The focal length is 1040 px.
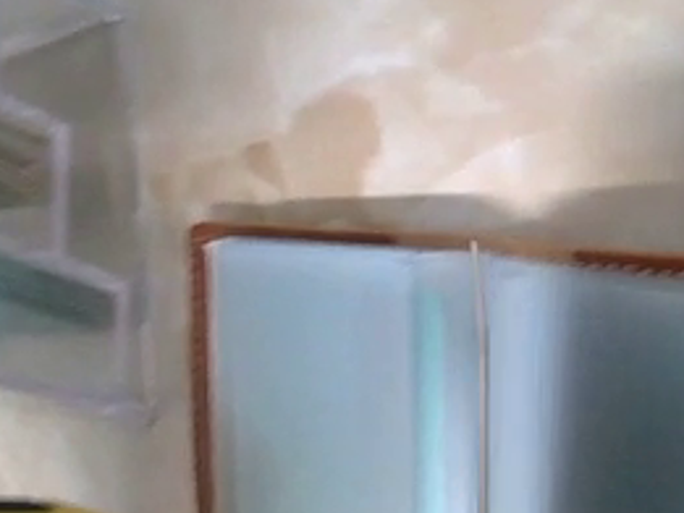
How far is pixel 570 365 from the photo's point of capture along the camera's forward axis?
137 millimetres

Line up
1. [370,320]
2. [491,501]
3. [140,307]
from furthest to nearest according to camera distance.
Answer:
[140,307]
[370,320]
[491,501]

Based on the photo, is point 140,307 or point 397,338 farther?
point 140,307

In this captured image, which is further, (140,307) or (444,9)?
(140,307)

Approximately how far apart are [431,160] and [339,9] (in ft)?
0.117

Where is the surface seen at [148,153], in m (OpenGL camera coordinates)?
(-0.043, 0.022, -0.244)

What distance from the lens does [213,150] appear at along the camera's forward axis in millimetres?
226

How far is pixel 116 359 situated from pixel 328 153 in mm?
89

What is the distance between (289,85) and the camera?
0.207 meters

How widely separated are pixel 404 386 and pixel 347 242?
4.0 cm

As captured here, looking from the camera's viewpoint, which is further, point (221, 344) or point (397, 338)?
point (221, 344)

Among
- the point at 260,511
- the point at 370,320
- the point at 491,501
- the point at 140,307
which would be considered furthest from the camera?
the point at 140,307

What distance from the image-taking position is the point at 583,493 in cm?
13.6

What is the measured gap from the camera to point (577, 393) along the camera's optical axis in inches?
5.36

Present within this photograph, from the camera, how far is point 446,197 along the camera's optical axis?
0.579ft

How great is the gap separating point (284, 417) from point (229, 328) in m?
0.023

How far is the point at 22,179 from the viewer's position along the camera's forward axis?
0.771 feet

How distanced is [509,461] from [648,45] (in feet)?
0.206

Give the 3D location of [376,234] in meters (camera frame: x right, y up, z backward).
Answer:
(0.007, 0.004, -0.190)

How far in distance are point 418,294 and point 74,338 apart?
0.384 ft

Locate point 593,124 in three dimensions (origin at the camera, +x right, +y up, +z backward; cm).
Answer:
(3.8, 2.0, -15.4)

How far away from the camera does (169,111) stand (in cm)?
23.8

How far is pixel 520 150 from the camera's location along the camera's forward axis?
0.164 meters
